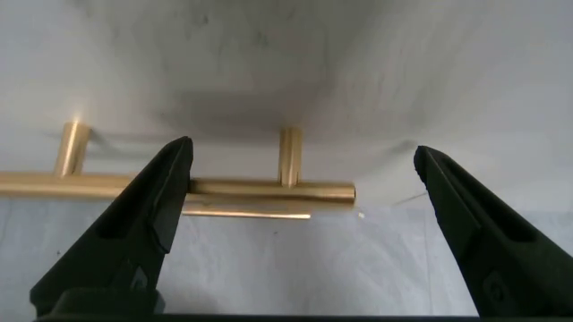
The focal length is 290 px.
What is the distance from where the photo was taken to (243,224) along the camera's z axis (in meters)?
0.535

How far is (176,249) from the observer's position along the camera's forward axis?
51.7cm

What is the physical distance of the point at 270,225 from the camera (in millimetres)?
534

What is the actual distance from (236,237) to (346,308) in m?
0.225

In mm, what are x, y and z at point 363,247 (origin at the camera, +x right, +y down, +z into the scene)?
(140, 158, 525)

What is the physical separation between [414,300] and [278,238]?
0.257 meters

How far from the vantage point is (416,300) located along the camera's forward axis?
502 mm

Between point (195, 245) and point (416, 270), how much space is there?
39.4 centimetres

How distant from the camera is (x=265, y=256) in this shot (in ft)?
1.705

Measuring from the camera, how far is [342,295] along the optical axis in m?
0.502

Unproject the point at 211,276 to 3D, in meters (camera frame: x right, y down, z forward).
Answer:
(-0.129, 0.205, 0.509)

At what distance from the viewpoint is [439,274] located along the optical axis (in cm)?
51.4

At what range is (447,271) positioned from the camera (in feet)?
1.688

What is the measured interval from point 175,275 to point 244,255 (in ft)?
0.408

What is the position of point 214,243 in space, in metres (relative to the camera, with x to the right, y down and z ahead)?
(-0.127, 0.151, 0.524)

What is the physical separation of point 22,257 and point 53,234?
60 mm

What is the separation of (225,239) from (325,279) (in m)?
0.190

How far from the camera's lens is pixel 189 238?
0.526 metres
